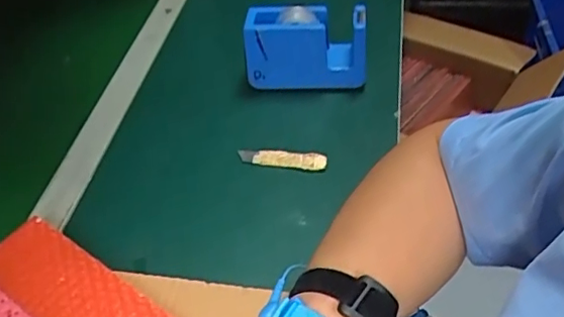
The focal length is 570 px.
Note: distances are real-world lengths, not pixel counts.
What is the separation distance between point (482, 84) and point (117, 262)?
4.158 ft

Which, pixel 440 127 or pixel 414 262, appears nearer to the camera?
pixel 414 262

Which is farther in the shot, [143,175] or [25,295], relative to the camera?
[143,175]

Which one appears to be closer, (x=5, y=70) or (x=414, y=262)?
(x=414, y=262)

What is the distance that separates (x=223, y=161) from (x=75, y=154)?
152 millimetres

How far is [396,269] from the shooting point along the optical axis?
1.322 ft

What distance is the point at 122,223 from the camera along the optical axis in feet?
1.731

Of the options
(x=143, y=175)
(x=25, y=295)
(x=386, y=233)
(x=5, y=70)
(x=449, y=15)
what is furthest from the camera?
(x=449, y=15)

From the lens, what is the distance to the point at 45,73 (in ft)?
3.462

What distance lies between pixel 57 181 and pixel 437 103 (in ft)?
3.689

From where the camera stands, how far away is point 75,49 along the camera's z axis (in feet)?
3.309

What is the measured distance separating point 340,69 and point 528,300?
360 mm

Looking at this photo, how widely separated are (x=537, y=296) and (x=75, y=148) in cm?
45.6

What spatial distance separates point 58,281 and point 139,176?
164 mm

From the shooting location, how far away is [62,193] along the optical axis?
1.882 ft

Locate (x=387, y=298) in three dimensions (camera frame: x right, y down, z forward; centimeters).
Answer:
(7.1, 9.4, 38.3)

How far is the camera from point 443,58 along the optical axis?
1552 mm

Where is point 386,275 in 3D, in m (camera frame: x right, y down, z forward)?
(0.073, 0.081, 0.399)

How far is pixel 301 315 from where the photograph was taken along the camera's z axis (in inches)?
14.26

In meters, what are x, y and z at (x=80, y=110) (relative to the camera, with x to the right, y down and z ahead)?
(-0.425, -0.101, 1.206)

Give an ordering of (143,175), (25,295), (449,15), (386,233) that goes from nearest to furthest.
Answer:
(386,233)
(25,295)
(143,175)
(449,15)

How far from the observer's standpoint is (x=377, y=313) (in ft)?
1.216

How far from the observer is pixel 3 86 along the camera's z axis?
1.069 metres
